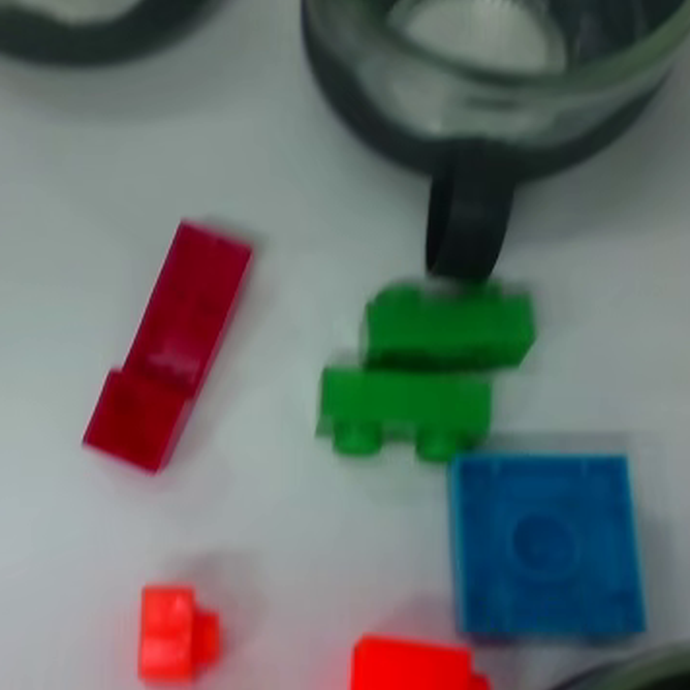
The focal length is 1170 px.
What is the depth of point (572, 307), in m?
0.246
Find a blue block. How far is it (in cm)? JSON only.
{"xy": [545, 545], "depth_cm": 22.2}
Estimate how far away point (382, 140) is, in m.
0.245
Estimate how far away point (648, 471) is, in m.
0.235
